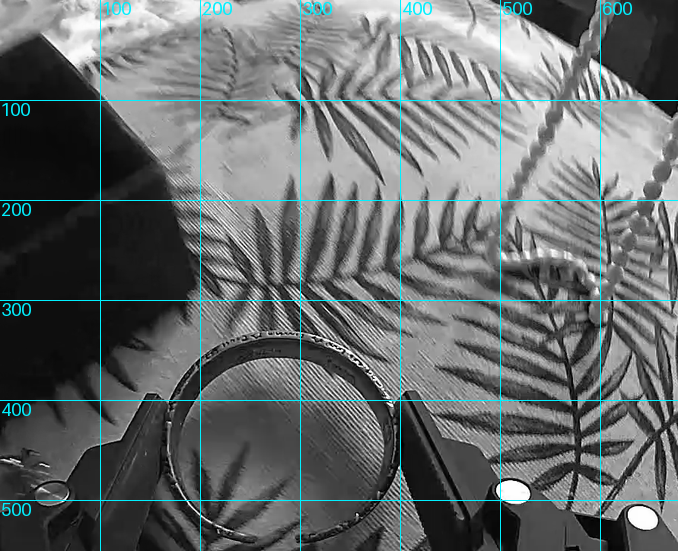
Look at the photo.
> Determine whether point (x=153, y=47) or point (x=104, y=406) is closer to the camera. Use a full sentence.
Checking point (x=153, y=47) against point (x=104, y=406), the one with less depth is point (x=104, y=406).
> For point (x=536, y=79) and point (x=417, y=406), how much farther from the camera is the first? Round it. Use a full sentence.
Point (x=536, y=79) is farther from the camera than point (x=417, y=406) by 14 cm.
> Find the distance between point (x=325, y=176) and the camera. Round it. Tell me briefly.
The range from the camera to point (x=325, y=176) is 18 cm.
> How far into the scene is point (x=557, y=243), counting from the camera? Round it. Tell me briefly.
The photo places point (x=557, y=243) at a depth of 18 cm.
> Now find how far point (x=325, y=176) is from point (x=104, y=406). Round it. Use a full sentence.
Measured in 3D, the distance from point (x=104, y=406) to point (x=325, y=176) is 12 cm.
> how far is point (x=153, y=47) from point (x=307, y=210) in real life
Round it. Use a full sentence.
The real-world distance between point (x=307, y=210) and point (x=153, y=47) is approximately 17 cm.
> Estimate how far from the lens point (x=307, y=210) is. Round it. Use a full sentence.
Relative to the camera, point (x=307, y=210) sits at a depth of 17 cm.
